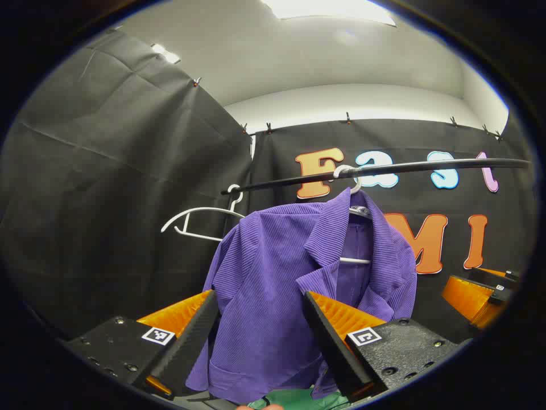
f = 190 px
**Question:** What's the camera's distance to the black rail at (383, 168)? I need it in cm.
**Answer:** Somewhere near 27.5 centimeters.

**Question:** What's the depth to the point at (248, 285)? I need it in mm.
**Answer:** Close to 248 millimeters.

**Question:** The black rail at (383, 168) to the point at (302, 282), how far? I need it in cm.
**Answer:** Roughly 25.3 centimeters.

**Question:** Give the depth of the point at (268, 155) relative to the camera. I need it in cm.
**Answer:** Close to 114.2 centimeters.

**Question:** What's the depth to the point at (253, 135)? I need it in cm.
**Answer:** It's about 130.7 centimeters away.

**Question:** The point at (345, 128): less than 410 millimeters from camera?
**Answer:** No

